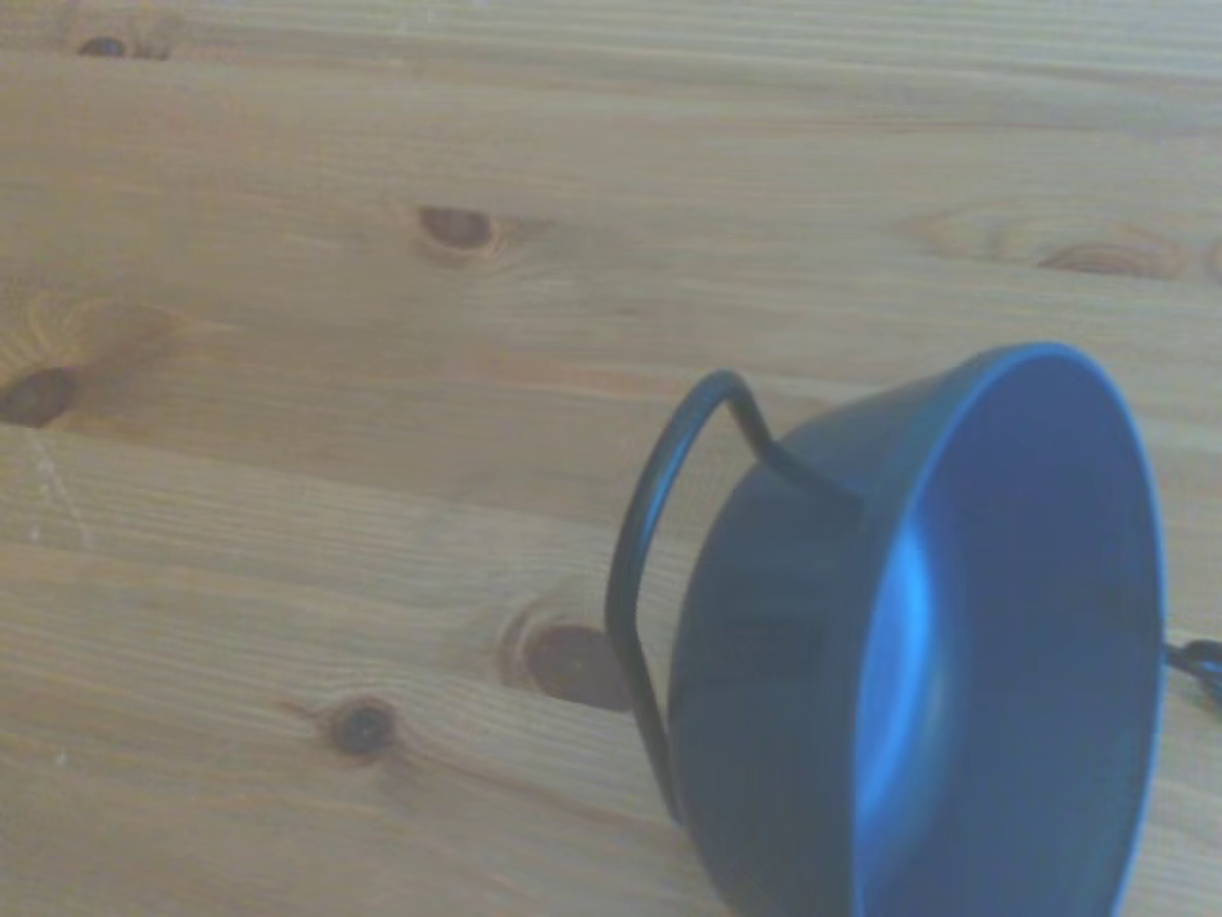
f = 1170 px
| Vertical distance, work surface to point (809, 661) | 12.0cm |
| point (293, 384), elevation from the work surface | 0.0cm |
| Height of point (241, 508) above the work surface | 0.0cm |
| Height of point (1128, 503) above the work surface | 4.0cm |
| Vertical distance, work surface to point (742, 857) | 9.8cm |
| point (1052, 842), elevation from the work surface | 1.6cm |
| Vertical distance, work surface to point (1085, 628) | 2.2cm |
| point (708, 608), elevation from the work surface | 10.3cm |
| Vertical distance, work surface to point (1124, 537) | 3.4cm |
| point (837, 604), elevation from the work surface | 12.3cm |
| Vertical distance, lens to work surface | 29.2cm |
